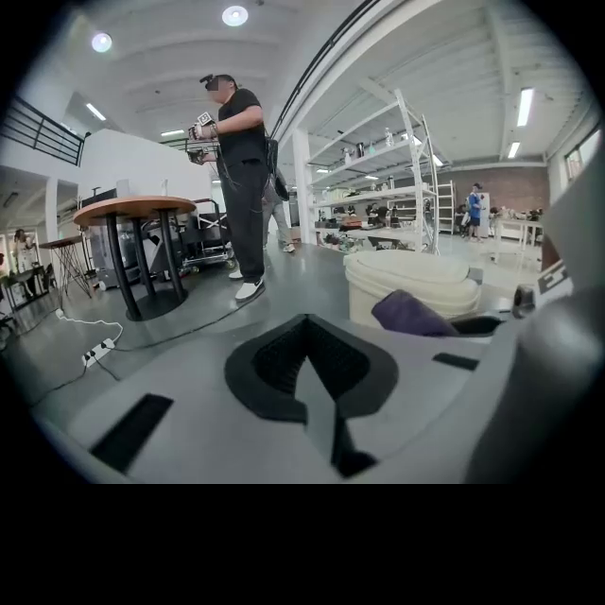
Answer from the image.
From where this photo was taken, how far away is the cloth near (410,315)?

138 millimeters.

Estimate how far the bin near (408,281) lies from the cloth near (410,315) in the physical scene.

68 millimeters.

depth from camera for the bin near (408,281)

190 millimeters.

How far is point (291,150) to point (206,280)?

3578 millimeters.

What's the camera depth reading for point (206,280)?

1300 millimeters.

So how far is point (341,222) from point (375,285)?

2100 millimeters.

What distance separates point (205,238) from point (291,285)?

1083 millimeters.

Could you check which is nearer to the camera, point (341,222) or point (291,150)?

Point (341,222).

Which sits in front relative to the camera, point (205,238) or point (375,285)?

Point (375,285).

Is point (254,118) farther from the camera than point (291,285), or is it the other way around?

Point (291,285).

